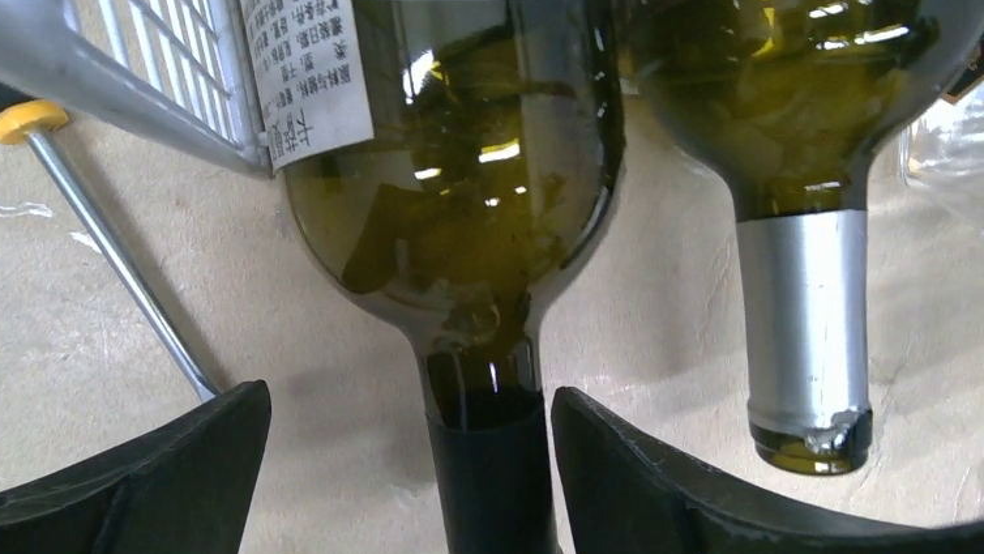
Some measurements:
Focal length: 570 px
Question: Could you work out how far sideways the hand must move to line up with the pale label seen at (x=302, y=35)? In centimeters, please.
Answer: left: 1.5 centimeters

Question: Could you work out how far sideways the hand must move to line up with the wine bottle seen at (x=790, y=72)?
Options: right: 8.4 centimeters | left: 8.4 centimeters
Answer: right: 8.4 centimeters

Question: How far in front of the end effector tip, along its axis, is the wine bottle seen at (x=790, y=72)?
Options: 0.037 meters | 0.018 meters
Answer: 0.037 meters

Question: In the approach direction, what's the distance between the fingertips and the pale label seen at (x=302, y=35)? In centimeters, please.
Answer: 1.3 centimeters

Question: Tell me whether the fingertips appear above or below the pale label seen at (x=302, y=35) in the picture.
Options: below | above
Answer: below

